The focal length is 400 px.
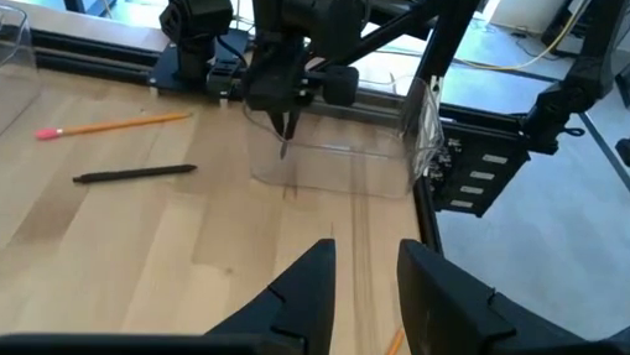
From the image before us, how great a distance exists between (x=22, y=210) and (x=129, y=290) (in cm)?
16.6

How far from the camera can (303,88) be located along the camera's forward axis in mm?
498

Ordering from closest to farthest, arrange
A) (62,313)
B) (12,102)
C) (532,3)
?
(62,313), (12,102), (532,3)

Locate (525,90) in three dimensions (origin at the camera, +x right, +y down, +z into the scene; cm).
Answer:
(149.3, -61.5, 278.9)

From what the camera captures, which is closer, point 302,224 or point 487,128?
point 302,224

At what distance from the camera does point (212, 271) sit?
0.454 meters

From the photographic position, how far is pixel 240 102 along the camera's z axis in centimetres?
67.5

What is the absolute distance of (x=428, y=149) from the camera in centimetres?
57.9

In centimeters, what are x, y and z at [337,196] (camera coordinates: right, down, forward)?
(3.2, 2.7, 56.6)

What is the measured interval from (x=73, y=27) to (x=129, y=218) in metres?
0.460

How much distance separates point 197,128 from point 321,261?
56.4cm

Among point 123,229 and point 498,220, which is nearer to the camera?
point 123,229

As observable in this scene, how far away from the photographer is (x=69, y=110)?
59.2 cm

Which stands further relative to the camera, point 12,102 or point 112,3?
point 112,3

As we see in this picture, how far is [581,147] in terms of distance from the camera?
2.290 meters

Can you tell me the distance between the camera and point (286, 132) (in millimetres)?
550

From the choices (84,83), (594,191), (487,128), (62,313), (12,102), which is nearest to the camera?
(62,313)

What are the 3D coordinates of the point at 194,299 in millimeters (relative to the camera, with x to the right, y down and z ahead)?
(-128, 131, 428)

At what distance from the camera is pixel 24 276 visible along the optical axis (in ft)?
1.363

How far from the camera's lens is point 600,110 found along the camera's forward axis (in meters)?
2.672

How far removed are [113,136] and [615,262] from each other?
6.578ft

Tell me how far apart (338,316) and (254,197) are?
0.194 metres

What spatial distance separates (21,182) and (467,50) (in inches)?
125.69
